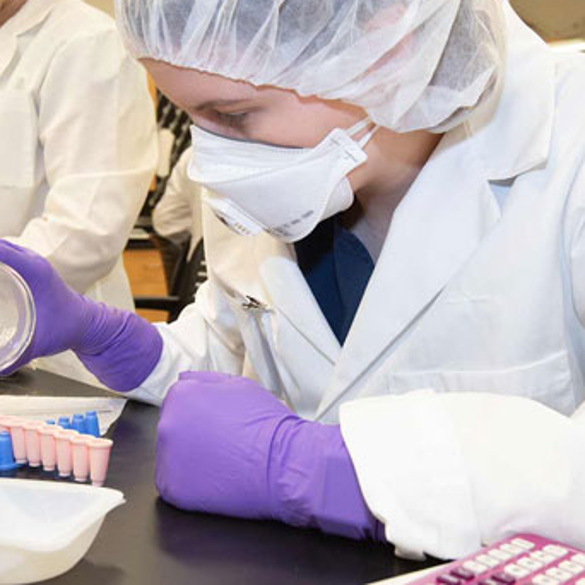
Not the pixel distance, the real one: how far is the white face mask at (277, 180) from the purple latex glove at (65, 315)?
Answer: ~8.5 inches
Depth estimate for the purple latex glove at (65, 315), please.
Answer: About 36.0 inches from the camera.
